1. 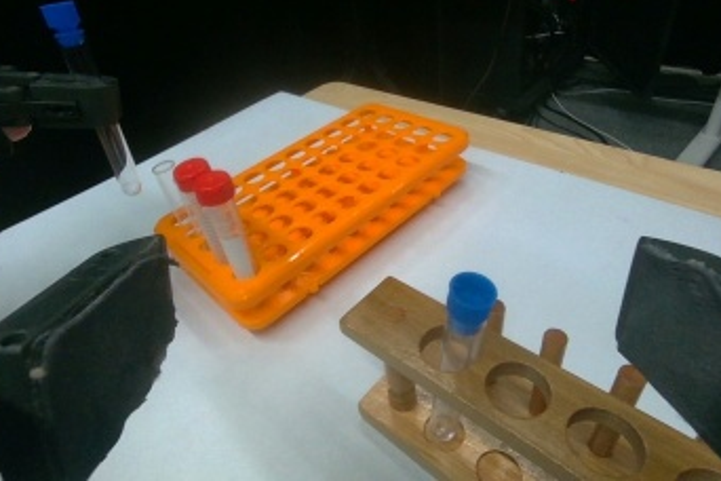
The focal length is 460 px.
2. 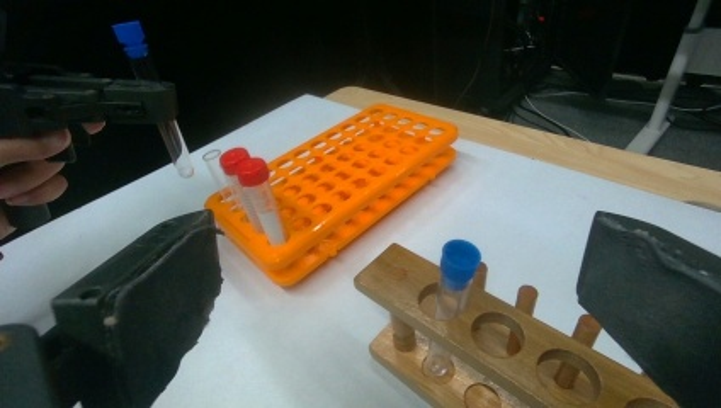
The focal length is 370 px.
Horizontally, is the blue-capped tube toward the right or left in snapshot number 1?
left
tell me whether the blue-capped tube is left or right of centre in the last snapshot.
left
